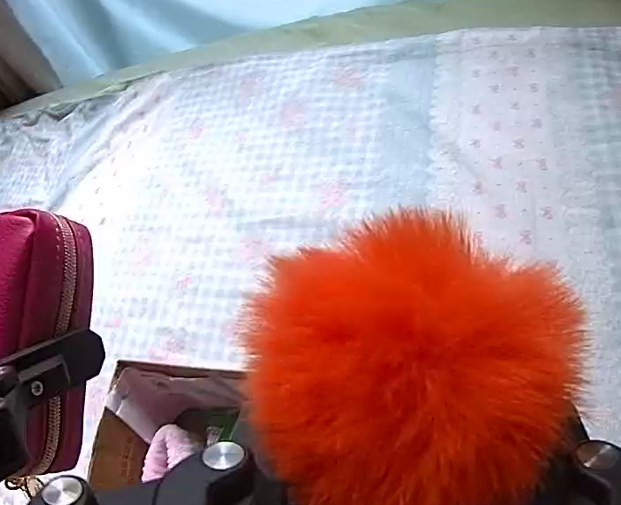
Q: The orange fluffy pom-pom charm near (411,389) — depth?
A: 0.077 m.
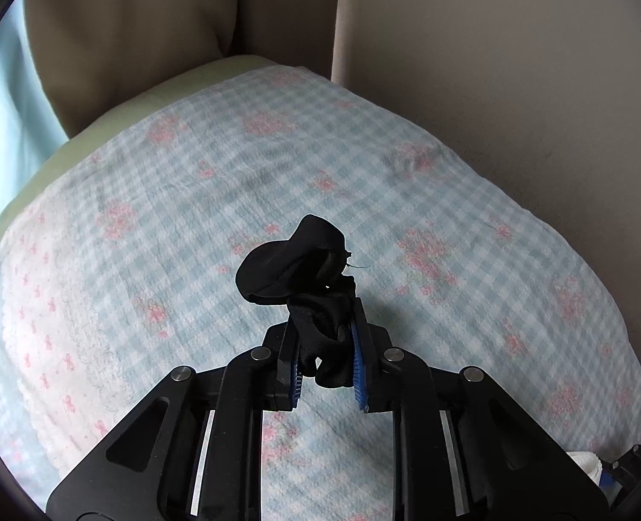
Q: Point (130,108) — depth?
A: 0.267 m.
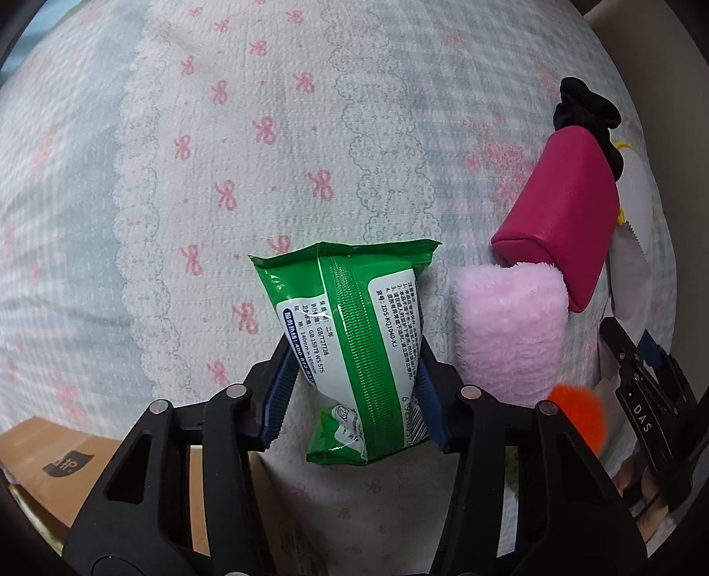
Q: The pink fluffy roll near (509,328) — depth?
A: 0.095 m.
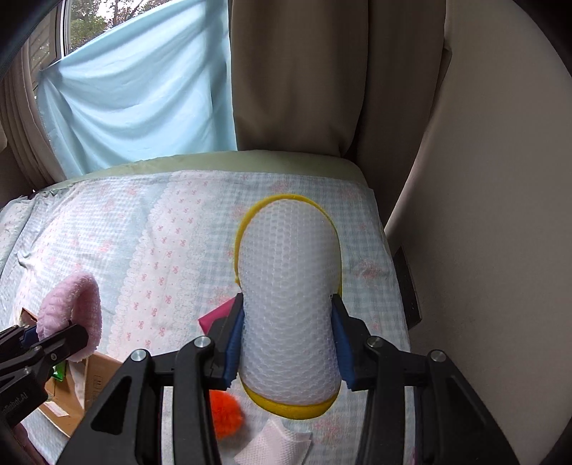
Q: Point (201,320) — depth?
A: 0.288 m.
